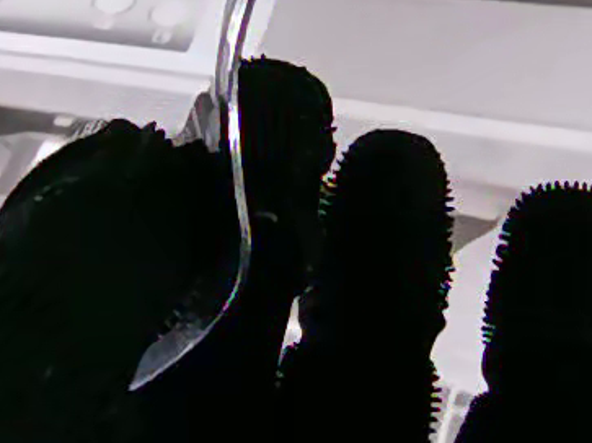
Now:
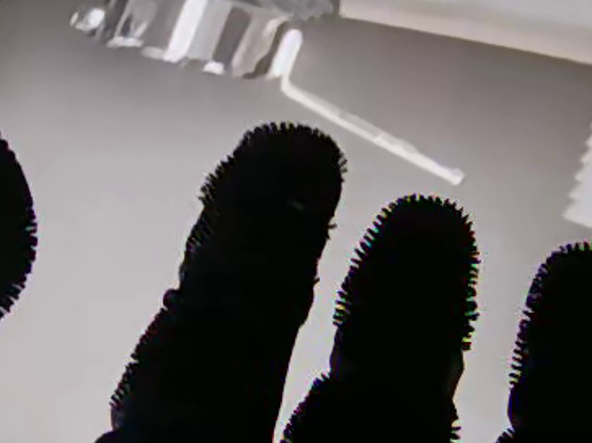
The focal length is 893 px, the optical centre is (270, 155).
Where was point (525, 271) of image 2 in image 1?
hidden
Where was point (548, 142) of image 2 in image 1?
hidden
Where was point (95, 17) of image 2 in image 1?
out of view
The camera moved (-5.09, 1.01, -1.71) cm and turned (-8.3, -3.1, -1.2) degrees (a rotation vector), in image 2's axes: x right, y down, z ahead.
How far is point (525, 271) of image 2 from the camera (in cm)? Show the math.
Same point in image 1: hidden, so can't triangulate
Estimated depth ≈ 38.9 cm
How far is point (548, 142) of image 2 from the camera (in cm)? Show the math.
Same point in image 1: hidden, so can't triangulate
Estimated depth ≈ 39.8 cm
